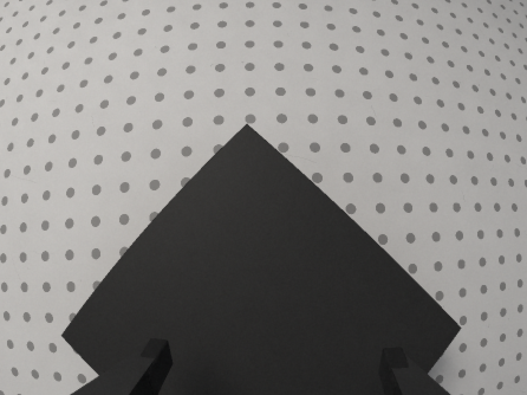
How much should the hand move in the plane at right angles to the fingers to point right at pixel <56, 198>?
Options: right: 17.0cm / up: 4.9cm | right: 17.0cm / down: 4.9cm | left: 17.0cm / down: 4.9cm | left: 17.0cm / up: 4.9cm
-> left: 17.0cm / up: 4.9cm
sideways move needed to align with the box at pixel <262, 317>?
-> Left: 0.8cm.
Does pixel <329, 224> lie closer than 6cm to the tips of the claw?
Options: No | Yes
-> No
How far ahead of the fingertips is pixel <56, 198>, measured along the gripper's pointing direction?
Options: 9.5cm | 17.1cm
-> 9.5cm
